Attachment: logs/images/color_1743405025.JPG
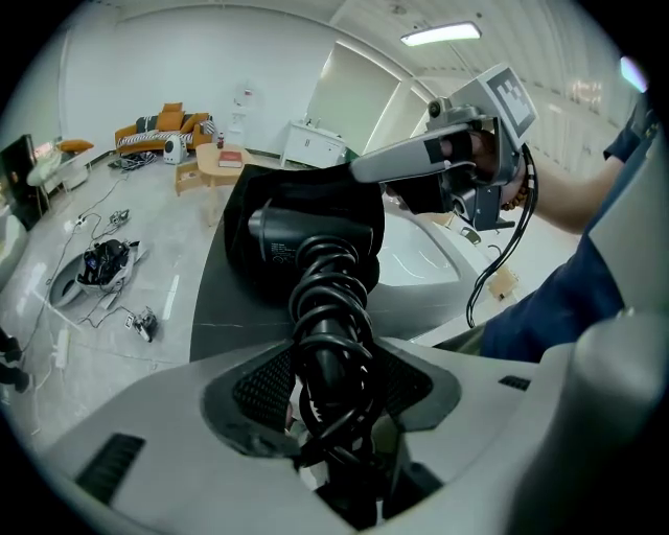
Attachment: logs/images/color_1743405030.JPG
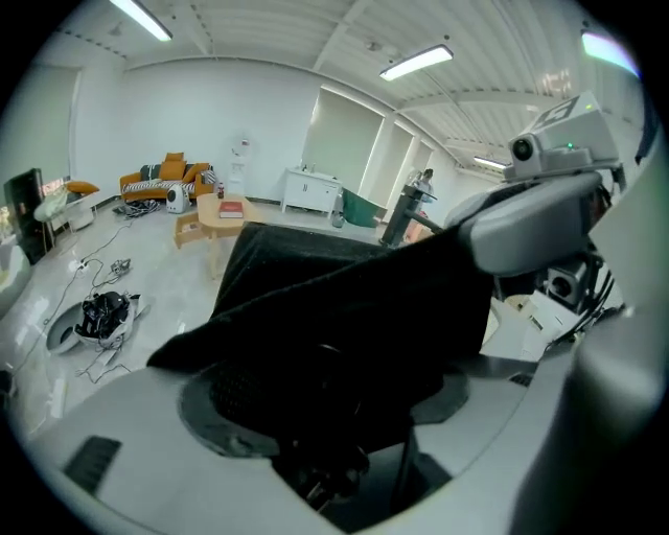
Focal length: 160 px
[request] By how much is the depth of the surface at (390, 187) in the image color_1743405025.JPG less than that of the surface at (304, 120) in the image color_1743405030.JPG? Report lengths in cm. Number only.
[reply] 219.2
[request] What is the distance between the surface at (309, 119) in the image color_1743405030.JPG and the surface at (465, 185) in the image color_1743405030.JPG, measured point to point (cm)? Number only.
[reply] 519.8
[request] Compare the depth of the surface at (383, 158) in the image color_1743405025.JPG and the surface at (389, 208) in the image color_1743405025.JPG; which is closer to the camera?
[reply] surface at (383, 158) in the image color_1743405025.JPG
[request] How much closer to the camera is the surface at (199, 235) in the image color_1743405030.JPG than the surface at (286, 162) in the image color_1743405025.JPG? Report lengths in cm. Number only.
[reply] 177.4
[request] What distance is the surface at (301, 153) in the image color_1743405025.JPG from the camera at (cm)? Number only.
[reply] 249.7
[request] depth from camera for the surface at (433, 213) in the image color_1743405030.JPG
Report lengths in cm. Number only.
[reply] 475.6
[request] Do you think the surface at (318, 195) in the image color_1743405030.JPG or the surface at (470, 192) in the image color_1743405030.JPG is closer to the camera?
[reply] surface at (318, 195) in the image color_1743405030.JPG
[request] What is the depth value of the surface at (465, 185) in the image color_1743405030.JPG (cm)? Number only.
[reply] 404.6
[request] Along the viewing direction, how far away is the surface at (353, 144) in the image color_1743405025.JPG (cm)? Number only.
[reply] 306.5
